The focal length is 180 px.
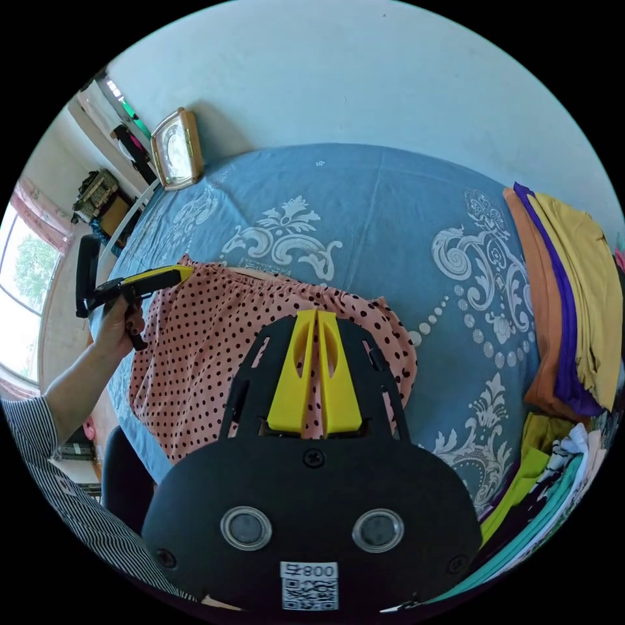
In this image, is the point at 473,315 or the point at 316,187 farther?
the point at 316,187

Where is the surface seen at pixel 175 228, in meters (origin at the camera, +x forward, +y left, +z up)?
(0.587, 0.593, 0.379)

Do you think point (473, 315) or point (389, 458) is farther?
point (473, 315)

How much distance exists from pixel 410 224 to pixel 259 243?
348 millimetres

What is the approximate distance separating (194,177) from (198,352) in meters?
0.96

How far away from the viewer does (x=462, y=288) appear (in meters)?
0.27

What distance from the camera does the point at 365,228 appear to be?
352 mm

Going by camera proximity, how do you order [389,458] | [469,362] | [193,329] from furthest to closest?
[193,329]
[469,362]
[389,458]

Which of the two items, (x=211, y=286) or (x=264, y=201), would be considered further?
(x=264, y=201)

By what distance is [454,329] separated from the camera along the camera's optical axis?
0.831 ft

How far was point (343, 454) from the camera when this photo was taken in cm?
4.6

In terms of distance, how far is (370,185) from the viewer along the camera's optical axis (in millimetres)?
387

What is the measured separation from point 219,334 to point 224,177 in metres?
0.73

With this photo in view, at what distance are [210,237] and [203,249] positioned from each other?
4.6 centimetres

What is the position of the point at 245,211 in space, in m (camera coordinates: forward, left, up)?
(0.467, 0.205, 0.313)

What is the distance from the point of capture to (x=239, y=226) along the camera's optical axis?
0.45 meters

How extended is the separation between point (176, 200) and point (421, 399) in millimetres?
1284

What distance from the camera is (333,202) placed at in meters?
0.40

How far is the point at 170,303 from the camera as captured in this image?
37.6 cm

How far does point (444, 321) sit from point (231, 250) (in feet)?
1.65

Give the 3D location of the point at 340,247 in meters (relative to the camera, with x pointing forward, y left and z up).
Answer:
(0.352, -0.052, 0.141)

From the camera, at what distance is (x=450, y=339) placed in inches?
9.87

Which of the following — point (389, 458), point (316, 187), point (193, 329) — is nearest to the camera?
point (389, 458)
